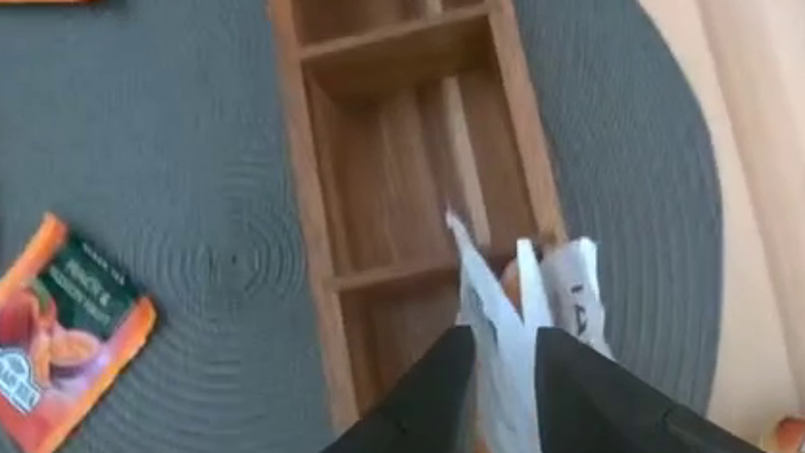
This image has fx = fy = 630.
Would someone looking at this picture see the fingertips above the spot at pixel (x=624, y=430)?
Yes.

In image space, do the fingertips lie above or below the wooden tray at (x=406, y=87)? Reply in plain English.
In the photo, the fingertips are below the wooden tray at (x=406, y=87).

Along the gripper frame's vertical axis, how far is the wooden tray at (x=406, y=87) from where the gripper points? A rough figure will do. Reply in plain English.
In the wrist camera image, the vertical offset of the wooden tray at (x=406, y=87) from the gripper's pointing line is 3 centimeters up.

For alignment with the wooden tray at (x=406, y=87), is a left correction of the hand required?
Yes

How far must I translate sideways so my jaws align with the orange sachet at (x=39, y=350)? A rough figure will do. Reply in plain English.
With respect to the gripper tips, the lateral displacement of the orange sachet at (x=39, y=350) is 17 centimeters to the left.

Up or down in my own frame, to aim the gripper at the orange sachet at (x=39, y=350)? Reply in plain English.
In the tool frame, the vertical direction toward the orange sachet at (x=39, y=350) is down.

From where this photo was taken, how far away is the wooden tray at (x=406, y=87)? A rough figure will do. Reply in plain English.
The wooden tray at (x=406, y=87) is at a depth of 24 centimeters.

